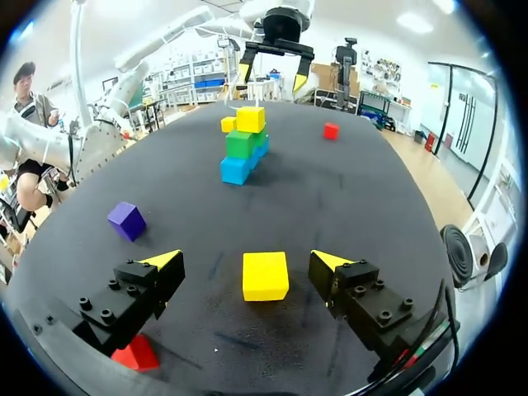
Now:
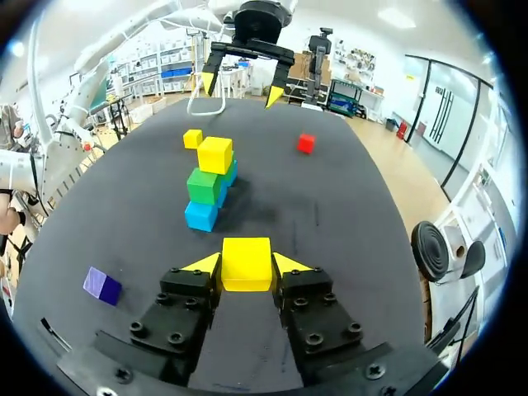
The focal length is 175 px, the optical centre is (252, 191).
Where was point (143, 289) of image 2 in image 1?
[168, 228]
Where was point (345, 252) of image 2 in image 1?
[368, 212]
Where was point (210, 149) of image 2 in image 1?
[245, 111]
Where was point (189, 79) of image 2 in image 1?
[222, 90]
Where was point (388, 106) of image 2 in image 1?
[416, 118]
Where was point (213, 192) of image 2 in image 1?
[247, 146]
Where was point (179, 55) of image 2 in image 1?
[211, 66]
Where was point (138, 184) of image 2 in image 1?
[177, 155]
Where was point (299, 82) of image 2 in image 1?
[328, 94]
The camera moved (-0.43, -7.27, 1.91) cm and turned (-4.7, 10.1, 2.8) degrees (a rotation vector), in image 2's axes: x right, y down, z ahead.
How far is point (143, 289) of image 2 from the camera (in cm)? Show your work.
Match in image 1: (168, 228)
Lens distortion: too large to triangulate
Depth ≈ 13.9 cm
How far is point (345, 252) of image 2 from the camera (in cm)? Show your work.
Match in image 1: (368, 212)
Lens distortion: too large to triangulate
Depth ≈ 18.9 cm
